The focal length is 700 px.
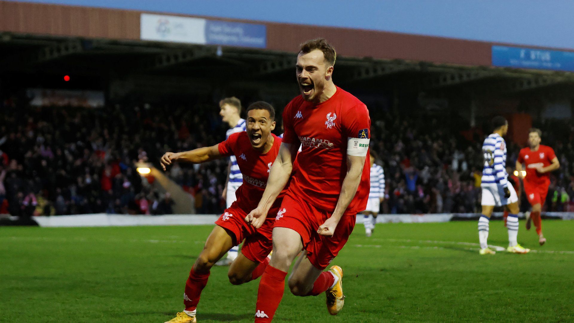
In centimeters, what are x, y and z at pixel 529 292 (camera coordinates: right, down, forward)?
(267, 144, 766)

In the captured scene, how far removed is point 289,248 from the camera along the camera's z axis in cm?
516

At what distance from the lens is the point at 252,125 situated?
20.6ft

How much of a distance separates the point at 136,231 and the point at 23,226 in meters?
4.19

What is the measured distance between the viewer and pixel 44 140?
25.0 m

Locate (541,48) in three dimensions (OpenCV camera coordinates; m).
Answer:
(11.95, -5.32, 32.69)

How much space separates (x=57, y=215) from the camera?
74.8ft

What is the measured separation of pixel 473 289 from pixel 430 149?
25404mm

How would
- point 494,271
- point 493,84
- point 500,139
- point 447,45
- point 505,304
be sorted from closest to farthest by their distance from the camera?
point 505,304 → point 494,271 → point 500,139 → point 447,45 → point 493,84

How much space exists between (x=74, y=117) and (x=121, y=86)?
517 cm

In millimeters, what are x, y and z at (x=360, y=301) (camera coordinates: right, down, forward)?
(772, 1464, 7285)

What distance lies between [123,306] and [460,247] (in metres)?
8.20

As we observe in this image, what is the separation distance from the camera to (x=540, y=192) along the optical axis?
14.0m

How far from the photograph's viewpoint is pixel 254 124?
6285 mm

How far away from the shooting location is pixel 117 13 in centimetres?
2509

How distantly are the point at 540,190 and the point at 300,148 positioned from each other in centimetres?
954

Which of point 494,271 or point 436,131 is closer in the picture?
point 494,271

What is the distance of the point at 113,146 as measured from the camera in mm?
26562

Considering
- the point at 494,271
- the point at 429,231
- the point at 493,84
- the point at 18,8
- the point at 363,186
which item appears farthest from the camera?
the point at 493,84

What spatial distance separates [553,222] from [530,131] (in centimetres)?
1168

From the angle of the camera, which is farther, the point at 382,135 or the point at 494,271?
the point at 382,135

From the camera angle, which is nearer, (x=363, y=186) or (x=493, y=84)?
(x=363, y=186)

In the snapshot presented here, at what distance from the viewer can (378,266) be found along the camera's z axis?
10.4 m
